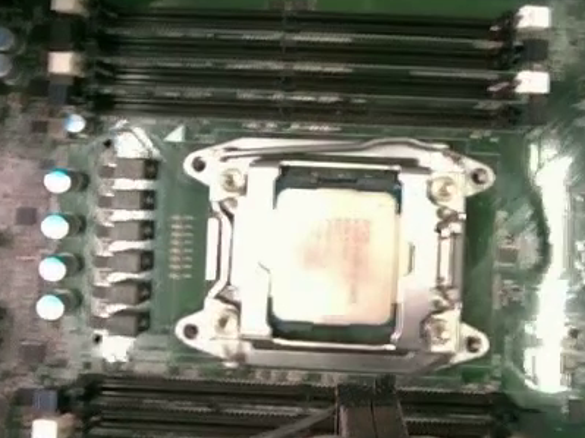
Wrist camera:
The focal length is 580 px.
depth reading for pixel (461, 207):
187 millimeters.
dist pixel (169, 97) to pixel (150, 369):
92 millimeters.
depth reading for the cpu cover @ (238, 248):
192 millimeters.
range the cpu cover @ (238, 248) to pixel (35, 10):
108 millimeters.
